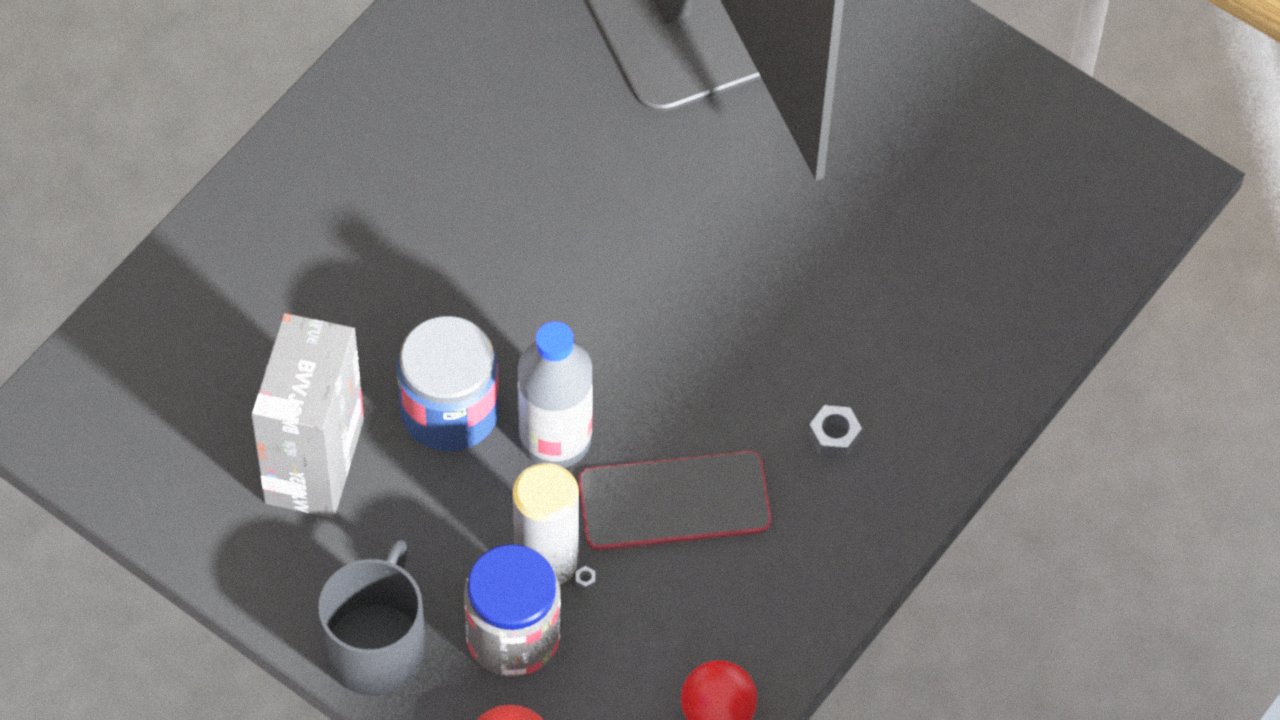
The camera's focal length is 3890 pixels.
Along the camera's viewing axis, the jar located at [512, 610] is 3.1 m out.
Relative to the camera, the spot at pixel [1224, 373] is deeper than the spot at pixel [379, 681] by 1.2 m.
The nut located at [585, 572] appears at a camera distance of 3.3 m.
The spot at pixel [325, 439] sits 3.2 m from the camera.
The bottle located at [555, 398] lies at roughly 3.2 m from the camera.
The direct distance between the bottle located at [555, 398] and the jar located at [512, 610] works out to 0.2 m.
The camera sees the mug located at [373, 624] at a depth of 3.2 m.
